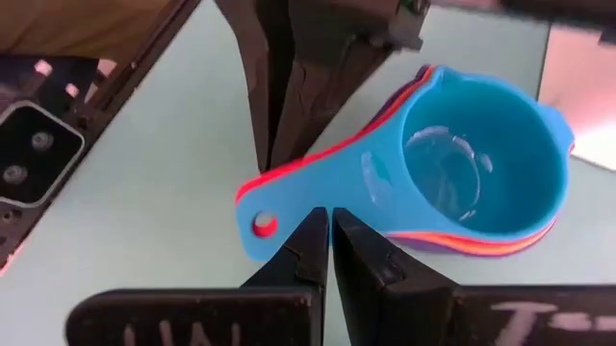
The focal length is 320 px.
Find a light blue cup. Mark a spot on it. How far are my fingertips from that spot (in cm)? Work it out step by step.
Where the fingertips would meet: at (337, 225), depth ≈ 10.9 cm
Light blue cup: at (454, 172), depth ≈ 16.1 cm
Ahead = object depth - fingertip depth = 16.1 - 10.9 = 5.2 cm
Right of the fingertips ≈ 6.5 cm
Down from the fingertips ≈ -1.8 cm
Total distance = √(ahead² + right² + down²) = √(5.2² + 6.5² + (-1.8)²) = 8.5 cm
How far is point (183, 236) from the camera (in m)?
0.17
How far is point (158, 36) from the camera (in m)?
0.20
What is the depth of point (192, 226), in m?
0.17
